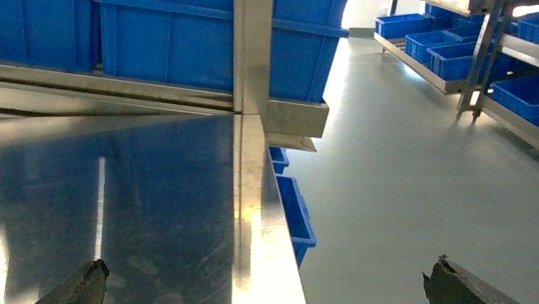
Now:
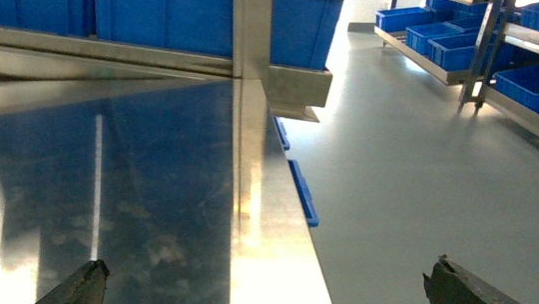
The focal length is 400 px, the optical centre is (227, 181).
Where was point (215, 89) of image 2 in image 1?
[216, 126]
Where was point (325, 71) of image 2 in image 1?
[322, 104]
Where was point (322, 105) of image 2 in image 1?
[320, 136]
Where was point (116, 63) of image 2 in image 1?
[121, 98]
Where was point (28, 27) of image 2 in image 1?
[37, 61]
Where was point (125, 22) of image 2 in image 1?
[130, 59]
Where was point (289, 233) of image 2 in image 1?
[285, 290]
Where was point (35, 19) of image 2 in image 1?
[44, 54]
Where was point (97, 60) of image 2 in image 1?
[103, 95]
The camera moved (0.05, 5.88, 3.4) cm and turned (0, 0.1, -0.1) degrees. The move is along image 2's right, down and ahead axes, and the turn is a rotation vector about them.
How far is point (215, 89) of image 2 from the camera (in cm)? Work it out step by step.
Match in image 1: (216, 126)
Lens distortion: small
Without the rotation = (216, 126) rotated by (0, -0.1, 0.1) degrees = (215, 126)
Shift in y = 126 − 89 = 37 px
Pixels from centre = 126 − 181 = -55 px
Depth = (focal length × move down − pixels from centre × move ahead) / shift = (400 × 5.88 − (-55) × 3.4) / 37 = (2352 − (-187)) / 37 = 2539 / 37 = 68.6 cm
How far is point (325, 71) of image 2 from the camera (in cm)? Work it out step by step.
Match in image 1: (322, 104)
Lens distortion: small
Without the rotation = (322, 104) rotated by (0, -0.1, 0.1) degrees = (321, 104)
Shift in y = 104 − 71 = 33 px
Pixels from centre = 104 − 181 = -77 px
Depth = (focal length × move down − pixels from centre × move ahead) / shift = (400 × 5.88 − (-77) × 3.4) / 33 = (2352 − (-261.8)) / 33 = 2613.8 / 33 = 79.2 cm
